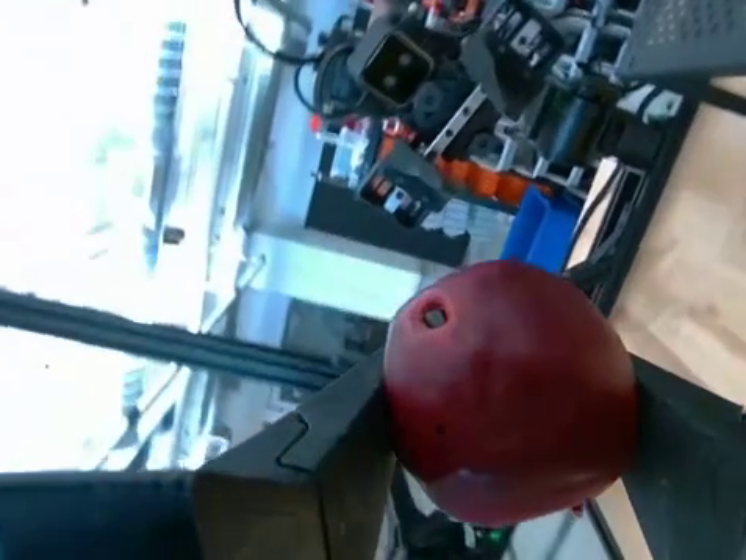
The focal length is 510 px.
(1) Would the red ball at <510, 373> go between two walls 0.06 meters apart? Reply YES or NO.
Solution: YES
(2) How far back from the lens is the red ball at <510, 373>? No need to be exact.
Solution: 0.08 meters
